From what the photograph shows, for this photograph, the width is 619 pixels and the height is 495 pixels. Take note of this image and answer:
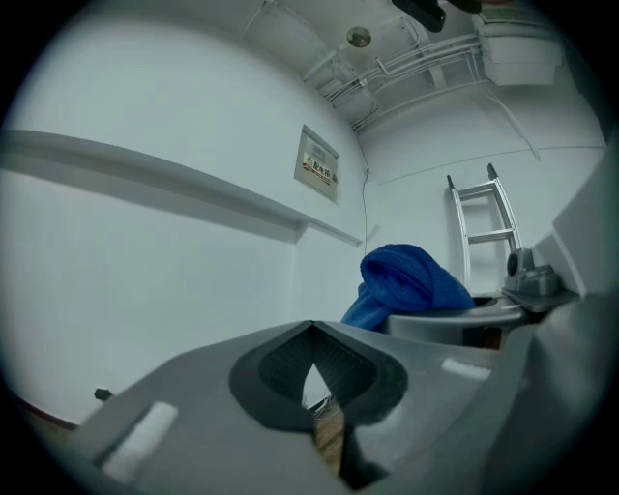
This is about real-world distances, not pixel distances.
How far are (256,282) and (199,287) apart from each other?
0.996 ft

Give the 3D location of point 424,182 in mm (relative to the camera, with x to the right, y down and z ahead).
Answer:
(1072, -626, 1114)

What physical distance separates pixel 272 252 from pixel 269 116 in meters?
0.89

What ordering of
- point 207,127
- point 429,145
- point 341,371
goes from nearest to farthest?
point 341,371 < point 207,127 < point 429,145

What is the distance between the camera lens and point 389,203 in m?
1.34

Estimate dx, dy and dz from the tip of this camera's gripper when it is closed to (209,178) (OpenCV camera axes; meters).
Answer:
(-0.460, -0.363, 0.426)

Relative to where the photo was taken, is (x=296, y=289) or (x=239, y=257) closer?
(x=239, y=257)

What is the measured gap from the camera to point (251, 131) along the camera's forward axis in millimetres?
650

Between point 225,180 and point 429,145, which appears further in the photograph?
point 429,145

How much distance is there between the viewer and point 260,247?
2.721 feet

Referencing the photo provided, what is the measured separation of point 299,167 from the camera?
94.6cm

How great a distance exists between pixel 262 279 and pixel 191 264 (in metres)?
0.39

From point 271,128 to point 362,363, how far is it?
108.9 centimetres

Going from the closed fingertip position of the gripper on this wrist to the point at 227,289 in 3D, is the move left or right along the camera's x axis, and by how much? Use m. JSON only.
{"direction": "left", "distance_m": 0.436}

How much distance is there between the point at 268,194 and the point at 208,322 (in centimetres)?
71.2

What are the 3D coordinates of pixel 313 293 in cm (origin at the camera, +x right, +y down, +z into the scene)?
(1.9, 31.1, 96.8)

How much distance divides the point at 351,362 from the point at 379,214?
1.53 metres

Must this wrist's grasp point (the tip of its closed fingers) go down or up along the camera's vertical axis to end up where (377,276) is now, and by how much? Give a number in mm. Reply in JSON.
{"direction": "up", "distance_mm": 30}

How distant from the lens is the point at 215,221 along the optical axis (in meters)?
0.66

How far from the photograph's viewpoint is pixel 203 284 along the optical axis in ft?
1.95

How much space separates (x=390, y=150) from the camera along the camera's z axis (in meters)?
1.38

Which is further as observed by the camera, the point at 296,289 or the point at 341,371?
the point at 296,289

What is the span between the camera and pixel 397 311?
0.10 meters

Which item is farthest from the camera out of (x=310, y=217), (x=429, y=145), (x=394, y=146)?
(x=394, y=146)

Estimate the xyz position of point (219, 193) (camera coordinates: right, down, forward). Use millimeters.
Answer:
(-481, -284, 664)

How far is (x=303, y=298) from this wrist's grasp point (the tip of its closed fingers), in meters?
0.84

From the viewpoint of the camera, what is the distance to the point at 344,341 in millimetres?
73
